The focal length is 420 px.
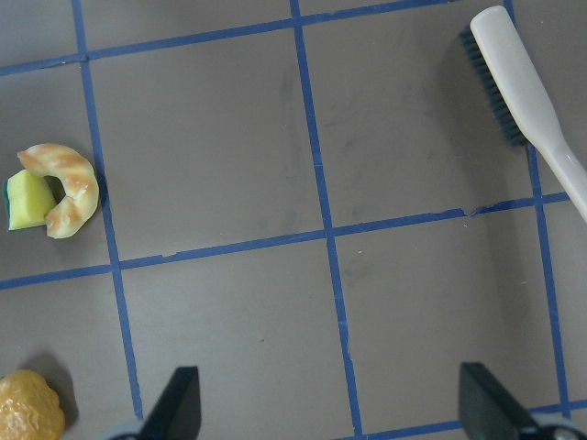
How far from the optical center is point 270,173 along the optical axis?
480 mm

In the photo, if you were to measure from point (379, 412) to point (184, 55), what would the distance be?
462 mm

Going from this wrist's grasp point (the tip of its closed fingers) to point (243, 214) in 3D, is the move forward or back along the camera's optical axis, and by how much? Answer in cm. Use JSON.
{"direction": "forward", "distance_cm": 32.1}

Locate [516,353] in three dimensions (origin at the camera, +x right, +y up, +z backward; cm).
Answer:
(24.9, -15.6, -48.3)

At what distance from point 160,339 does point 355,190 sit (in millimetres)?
281

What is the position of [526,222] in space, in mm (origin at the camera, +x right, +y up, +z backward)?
(257, -6, -480)

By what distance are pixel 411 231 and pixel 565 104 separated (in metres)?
0.225

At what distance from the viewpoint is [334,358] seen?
48.5cm

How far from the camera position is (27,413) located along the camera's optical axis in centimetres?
44.5

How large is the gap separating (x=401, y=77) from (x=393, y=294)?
24.6 centimetres

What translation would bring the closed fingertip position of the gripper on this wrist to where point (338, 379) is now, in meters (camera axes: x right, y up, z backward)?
(0.035, -0.127, -0.326)

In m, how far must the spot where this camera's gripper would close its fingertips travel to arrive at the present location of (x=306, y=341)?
0.335

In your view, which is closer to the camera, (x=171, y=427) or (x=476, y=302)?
(x=171, y=427)

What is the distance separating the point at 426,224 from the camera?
0.481 m

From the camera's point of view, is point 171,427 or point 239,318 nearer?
point 171,427

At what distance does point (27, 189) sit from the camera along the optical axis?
1.467 feet

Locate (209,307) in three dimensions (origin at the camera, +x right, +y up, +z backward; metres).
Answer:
(-0.102, -0.103, -0.484)

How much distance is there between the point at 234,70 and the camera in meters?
0.477

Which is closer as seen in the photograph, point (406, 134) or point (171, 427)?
point (171, 427)

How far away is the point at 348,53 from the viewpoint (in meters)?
0.475

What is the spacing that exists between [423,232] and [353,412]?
22.2cm

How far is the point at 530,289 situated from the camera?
0.481 meters

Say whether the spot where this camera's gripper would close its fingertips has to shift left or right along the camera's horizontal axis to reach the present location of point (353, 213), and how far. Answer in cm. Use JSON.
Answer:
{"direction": "right", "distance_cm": 5.1}

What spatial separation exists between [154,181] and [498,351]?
0.438m

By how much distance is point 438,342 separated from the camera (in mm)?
484
